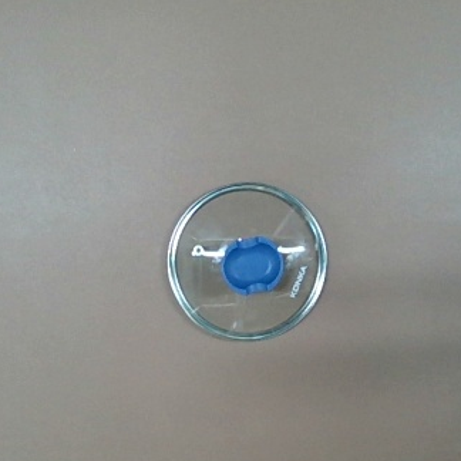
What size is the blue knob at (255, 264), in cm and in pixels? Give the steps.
True size ≈ 6.1 cm
Edges: (222, 270), (282, 260)
Size in the image = √((282 − 222)² + (270 − 260)²) = 61 px
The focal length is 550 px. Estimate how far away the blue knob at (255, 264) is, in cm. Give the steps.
Distance = focal length × true size ÷ size in the image = 550 × 6.1 ÷ 61 = 55.0 cm
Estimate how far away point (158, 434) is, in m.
0.625
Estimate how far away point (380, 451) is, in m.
0.636
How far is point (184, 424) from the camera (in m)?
0.624
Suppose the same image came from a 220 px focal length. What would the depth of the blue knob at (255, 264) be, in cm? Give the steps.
Distance = focal length × true size ÷ size in the image = 220 × 6.1 ÷ 61 = 22.0 cm
